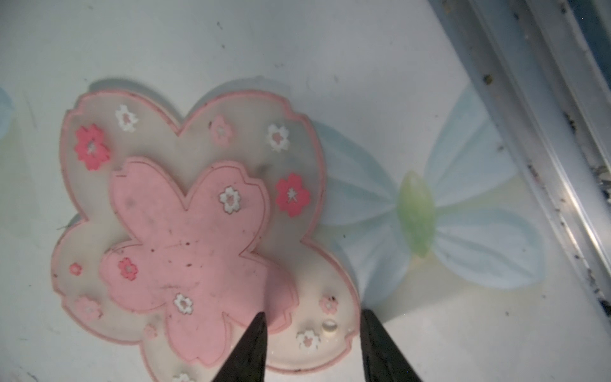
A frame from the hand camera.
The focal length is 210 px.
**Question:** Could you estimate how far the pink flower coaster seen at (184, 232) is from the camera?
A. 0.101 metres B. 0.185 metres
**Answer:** A. 0.101 metres

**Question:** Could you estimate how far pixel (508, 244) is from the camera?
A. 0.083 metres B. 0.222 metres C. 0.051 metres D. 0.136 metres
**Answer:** A. 0.083 metres

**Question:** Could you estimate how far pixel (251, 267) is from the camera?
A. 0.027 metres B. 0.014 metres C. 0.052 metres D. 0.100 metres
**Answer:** D. 0.100 metres

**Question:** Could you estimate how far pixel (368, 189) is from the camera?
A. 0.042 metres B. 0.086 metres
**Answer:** B. 0.086 metres

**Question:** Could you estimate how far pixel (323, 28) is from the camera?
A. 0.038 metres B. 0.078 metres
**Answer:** B. 0.078 metres

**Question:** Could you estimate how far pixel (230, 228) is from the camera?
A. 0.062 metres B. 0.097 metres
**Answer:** B. 0.097 metres

